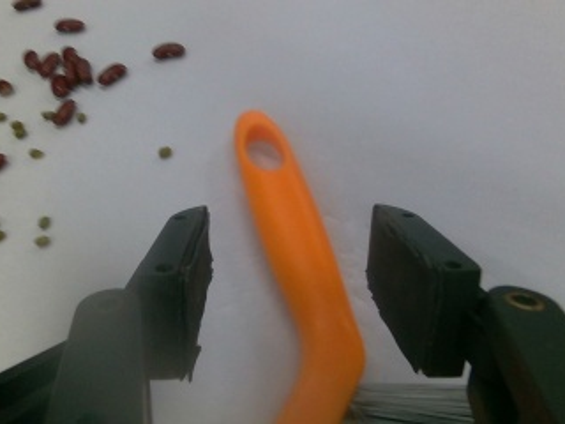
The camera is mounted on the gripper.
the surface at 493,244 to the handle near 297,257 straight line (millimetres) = 81
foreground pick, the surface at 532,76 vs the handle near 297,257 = handle near 297,257
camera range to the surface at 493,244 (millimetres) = 159
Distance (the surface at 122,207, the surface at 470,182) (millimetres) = 150
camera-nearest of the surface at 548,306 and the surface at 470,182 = surface at 548,306
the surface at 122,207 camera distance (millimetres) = 156
